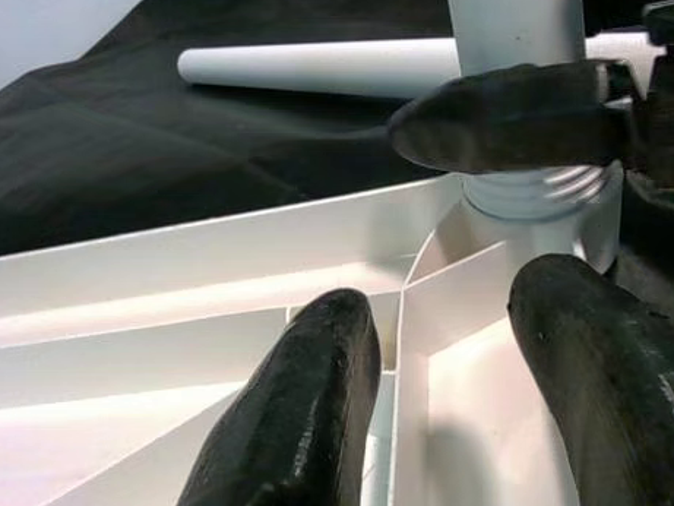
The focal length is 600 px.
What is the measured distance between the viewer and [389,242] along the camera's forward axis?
219 millimetres

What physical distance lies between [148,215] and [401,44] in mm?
160

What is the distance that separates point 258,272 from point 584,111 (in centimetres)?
14.2

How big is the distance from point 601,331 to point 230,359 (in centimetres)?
14.7

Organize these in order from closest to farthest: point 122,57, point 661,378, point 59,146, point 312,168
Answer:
point 661,378
point 312,168
point 59,146
point 122,57

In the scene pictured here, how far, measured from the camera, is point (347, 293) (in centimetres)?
9.9

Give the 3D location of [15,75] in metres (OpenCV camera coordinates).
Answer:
(-0.276, -0.153, 0.530)

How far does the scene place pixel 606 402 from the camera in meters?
0.065

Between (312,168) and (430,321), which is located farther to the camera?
(312,168)

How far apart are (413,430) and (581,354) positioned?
0.274 ft

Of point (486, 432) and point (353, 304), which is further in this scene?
point (486, 432)

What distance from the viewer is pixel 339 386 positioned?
0.241ft

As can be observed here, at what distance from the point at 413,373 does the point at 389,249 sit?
0.069 meters

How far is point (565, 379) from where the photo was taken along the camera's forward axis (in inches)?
3.06

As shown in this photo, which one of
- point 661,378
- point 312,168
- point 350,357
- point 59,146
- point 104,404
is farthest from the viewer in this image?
point 59,146

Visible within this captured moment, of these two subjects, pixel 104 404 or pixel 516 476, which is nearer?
pixel 516 476

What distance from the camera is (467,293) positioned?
171 millimetres

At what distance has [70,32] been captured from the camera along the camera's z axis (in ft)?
1.794

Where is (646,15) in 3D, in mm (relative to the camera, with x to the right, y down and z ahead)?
(70, -54, 126)

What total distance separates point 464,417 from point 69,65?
0.482 meters

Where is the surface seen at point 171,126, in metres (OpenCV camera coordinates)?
(-0.103, -0.080, 0.381)

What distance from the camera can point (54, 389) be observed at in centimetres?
22.0

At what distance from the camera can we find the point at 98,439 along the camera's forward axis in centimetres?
20.6
